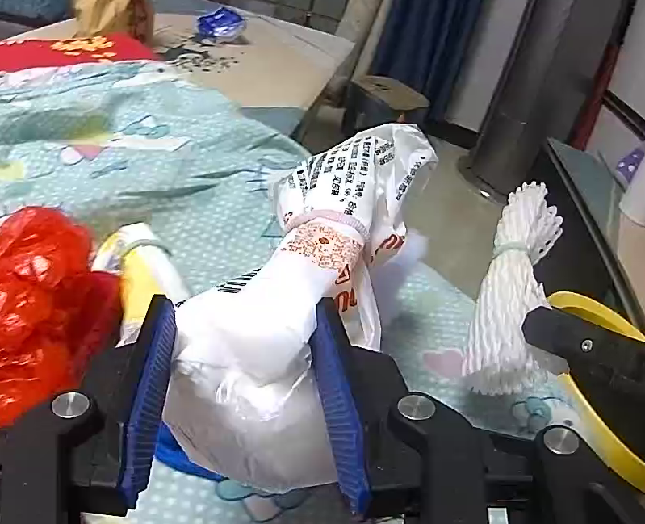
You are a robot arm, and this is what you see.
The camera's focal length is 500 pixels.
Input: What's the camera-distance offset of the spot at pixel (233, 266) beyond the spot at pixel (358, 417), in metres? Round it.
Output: around 0.25 m
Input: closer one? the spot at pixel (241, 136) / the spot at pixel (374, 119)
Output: the spot at pixel (241, 136)
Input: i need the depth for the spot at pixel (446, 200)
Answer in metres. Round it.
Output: around 1.81 m
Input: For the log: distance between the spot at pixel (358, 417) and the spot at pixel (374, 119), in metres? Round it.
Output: around 1.86 m
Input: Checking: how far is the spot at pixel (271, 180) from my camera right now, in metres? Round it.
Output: around 0.39 m
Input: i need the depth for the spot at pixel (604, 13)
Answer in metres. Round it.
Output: around 1.51 m
